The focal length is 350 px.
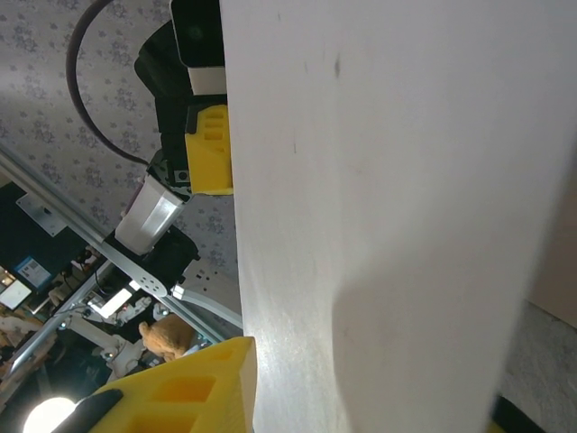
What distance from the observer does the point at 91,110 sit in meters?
0.725

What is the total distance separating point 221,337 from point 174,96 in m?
0.693

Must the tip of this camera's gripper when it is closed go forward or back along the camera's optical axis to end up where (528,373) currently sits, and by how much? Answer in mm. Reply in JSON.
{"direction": "forward", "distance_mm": 334}

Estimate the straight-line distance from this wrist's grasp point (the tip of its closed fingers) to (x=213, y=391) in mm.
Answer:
33

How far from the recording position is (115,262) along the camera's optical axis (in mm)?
512

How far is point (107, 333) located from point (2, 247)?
700 mm

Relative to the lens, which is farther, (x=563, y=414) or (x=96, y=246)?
(x=96, y=246)

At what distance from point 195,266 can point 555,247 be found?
551 millimetres

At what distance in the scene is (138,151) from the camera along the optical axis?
760 millimetres

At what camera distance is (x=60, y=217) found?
29.93 inches

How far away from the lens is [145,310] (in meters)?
1.233

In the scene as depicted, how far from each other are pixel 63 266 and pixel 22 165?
0.261 metres

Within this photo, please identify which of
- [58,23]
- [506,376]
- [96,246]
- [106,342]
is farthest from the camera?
[106,342]

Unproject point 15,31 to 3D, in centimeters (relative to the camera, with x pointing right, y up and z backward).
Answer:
(-52.1, 35.4, -66.5)

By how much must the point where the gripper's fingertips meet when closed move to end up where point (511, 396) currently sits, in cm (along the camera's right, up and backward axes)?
(26.8, -18.2, -32.9)

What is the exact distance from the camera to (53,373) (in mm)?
3386

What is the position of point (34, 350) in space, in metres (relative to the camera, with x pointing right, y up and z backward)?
(-0.601, -0.315, -0.821)

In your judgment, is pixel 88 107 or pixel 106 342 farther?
pixel 106 342

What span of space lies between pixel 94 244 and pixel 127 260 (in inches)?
13.86

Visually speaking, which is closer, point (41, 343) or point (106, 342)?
point (41, 343)

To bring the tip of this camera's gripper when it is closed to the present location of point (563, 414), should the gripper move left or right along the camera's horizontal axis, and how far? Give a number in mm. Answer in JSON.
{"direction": "right", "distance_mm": 295}

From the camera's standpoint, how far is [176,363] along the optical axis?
0.244ft

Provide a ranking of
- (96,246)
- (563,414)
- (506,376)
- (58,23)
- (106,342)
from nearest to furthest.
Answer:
1. (563,414)
2. (506,376)
3. (58,23)
4. (96,246)
5. (106,342)

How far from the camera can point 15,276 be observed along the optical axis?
78.1cm

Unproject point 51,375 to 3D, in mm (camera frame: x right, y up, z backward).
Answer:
(-2297, -1533, -3364)

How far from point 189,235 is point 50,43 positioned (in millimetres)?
471

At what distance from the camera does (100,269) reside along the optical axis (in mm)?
944
